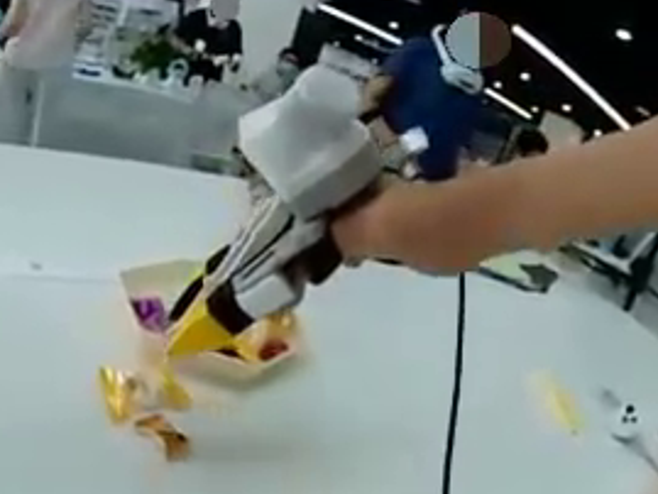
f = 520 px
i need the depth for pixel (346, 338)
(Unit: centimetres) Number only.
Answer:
63.7
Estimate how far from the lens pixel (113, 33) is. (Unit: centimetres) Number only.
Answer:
553.9
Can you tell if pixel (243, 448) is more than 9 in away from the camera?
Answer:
yes
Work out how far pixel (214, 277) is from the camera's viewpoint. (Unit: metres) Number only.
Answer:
0.352
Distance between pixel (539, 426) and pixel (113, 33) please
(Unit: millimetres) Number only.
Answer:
6377
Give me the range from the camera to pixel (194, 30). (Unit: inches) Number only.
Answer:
132.9
